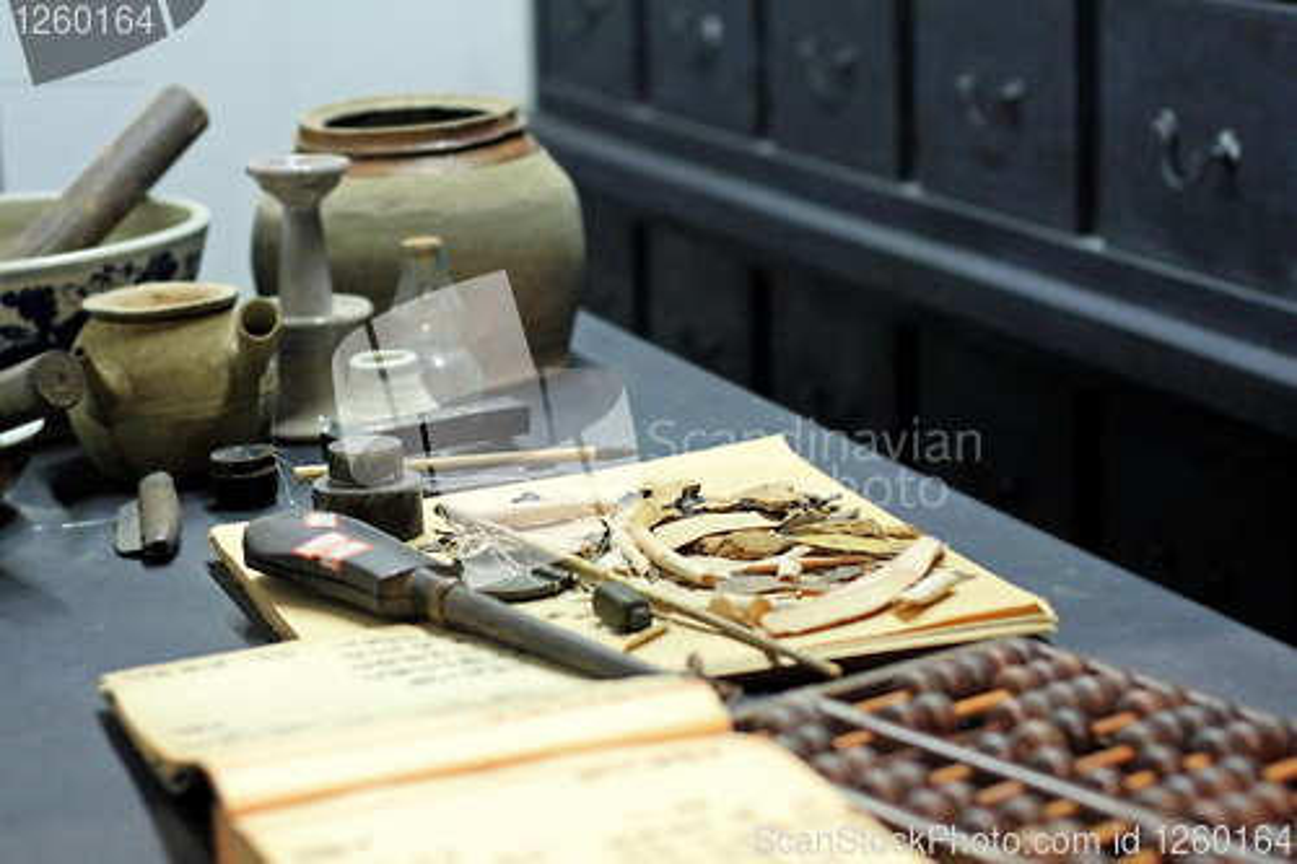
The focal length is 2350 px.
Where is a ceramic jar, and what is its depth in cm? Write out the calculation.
Pixel: (447, 201)
Edges: (299, 149), (584, 258)
Apparent size = √((584 - 299)² + (258 - 149)²) = 305 px
Physical size ≈ 18.0 cm
Depth = focal length · physical size / apparent size = 2350 · 18.0 / 305 = 138.7 cm
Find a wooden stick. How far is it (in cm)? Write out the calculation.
Pixel: (647, 592)
Edges: (439, 504), (839, 675)
Apparent size = √((839 - 439)² + (675 - 504)²) = 435 px
Physical size ≈ 19.9 cm
Depth = focal length · physical size / apparent size = 2350 · 19.9 / 435 = 107.5 cm
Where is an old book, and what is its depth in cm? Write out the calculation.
Pixel: (686, 639)
Edges: (219, 553), (1044, 600)
Apparent size = √((1044 - 219)² + (600 - 553)²) = 826 px
Physical size ≈ 36.5 cm
Depth = focal length · physical size / apparent size = 2350 · 36.5 / 826 = 103.8 cm
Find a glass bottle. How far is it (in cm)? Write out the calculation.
Pixel: (434, 323)
Edges: (413, 237), (452, 400)
Apparent size = √((452 - 413)² + (400 - 237)²) = 168 px
Physical size ≈ 9.5 cm
Depth = focal length · physical size / apparent size = 2350 · 9.5 / 168 = 132.9 cm
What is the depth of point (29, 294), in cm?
128.3
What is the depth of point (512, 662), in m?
1.00
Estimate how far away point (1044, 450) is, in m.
1.77
